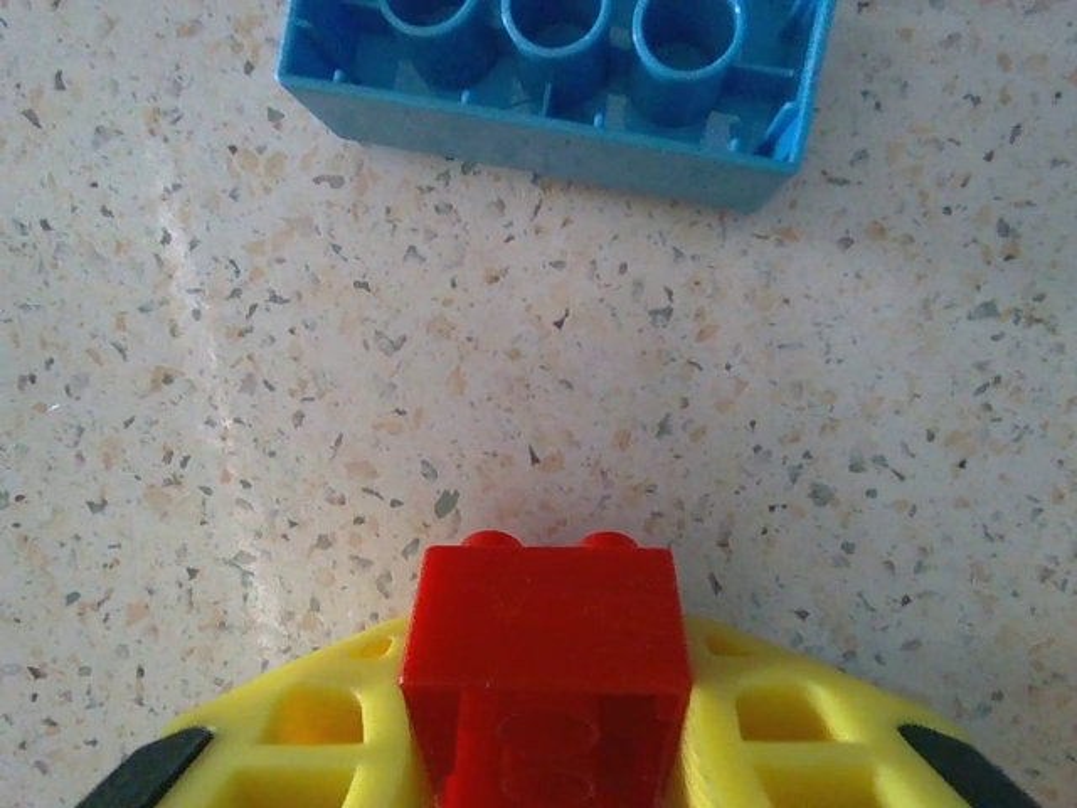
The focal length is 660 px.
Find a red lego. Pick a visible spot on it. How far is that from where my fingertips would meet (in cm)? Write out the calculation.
Where the fingertips would meet: at (550, 655), depth ≈ 9.3 cm
Red lego: at (547, 674), depth ≈ 6.8 cm
Forward = object depth − fingertip depth = 6.8 − 9.3 = -2.5 cm
Right of the fingertips ≈ -0.1 cm
Down from the fingertips ≈ -0.7 cm
Distance = √(forward² + right² + down²) = √((-2.5)² + (-0.1)² + (-0.7)²) = 2.6 cm
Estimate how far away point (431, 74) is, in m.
0.09
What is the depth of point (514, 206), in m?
0.10
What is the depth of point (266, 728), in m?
0.06
